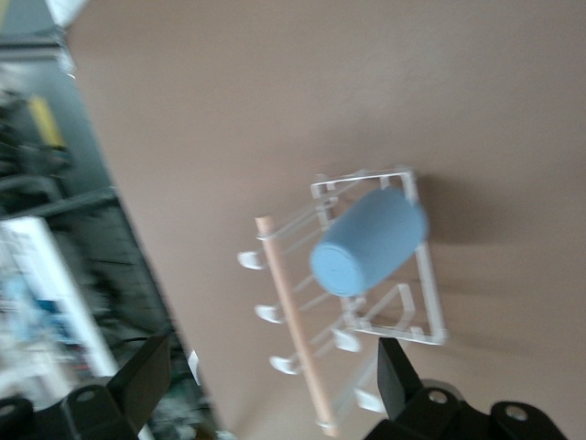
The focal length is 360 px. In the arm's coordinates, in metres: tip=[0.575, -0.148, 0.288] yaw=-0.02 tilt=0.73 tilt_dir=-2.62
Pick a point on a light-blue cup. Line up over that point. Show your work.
Light-blue cup: pixel (368, 243)
Going straight down, the gripper lands at: (454, 187)
Gap right in the image ≈ -0.025 m
Gap up in the image ≈ -0.010 m
Image right, in the arm's axes = (cos(yaw), sin(yaw)) = (cos(-0.02), sin(-0.02)) = (1.000, -0.020)
Image up, in the arm's axes = (-sin(yaw), cos(yaw)) = (0.020, 1.000)
Move = gap right · image right + gap up · image up = -0.025 · (1.000, -0.020) + (-0.010) · (0.020, 1.000) = (-0.025, -0.009) m
Goal = tip + move = (0.575, -0.148) + (-0.025, -0.009) = (0.550, -0.157) m
Distance to move = √((-0.025)² + (-0.009)²) = 0.027 m
Lined up before the move (within 0.02 m)? 0.027 ≥ 0.02, so no
